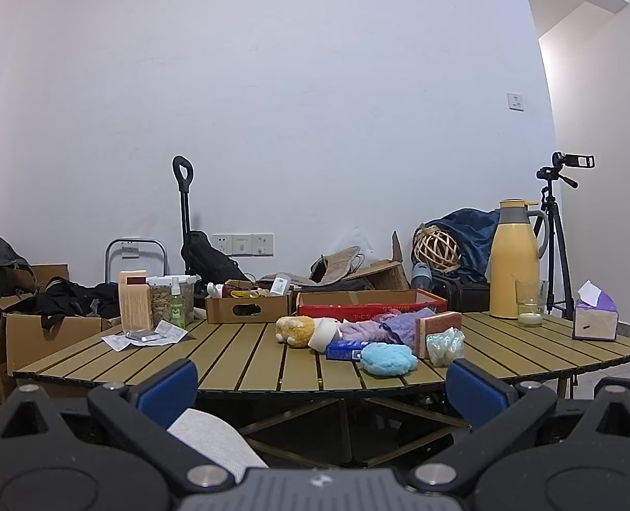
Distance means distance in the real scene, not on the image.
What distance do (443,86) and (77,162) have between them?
1722 mm

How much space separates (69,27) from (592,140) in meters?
3.490

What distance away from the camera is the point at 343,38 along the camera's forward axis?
5.169ft

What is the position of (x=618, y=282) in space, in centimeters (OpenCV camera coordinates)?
(206.3, 16.5, 205.3)

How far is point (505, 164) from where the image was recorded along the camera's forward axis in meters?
1.599

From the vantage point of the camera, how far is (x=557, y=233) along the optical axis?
131.4 centimetres

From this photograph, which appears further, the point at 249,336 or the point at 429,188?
the point at 429,188

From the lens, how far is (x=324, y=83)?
5.175 feet

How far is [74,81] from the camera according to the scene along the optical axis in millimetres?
1517

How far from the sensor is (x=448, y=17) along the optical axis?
62.43 inches

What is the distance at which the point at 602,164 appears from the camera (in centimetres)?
220.5

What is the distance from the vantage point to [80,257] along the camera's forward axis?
5.057ft

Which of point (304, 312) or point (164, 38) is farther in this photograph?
point (164, 38)

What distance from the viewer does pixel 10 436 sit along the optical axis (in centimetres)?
6.1

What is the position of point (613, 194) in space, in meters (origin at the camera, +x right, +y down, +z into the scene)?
(2.077, -0.442, 2.108)

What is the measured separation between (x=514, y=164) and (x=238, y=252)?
4.267 feet

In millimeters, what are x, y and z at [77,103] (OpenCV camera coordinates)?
(-1149, -740, 1522)

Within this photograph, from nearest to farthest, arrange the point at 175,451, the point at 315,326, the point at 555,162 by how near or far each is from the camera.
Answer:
the point at 175,451, the point at 315,326, the point at 555,162

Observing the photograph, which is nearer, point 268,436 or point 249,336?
point 268,436

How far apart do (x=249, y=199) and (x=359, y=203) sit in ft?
1.478

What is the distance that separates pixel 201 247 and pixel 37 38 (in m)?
1.635

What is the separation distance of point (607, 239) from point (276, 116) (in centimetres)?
234.9

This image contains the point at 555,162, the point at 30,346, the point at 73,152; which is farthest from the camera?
the point at 73,152
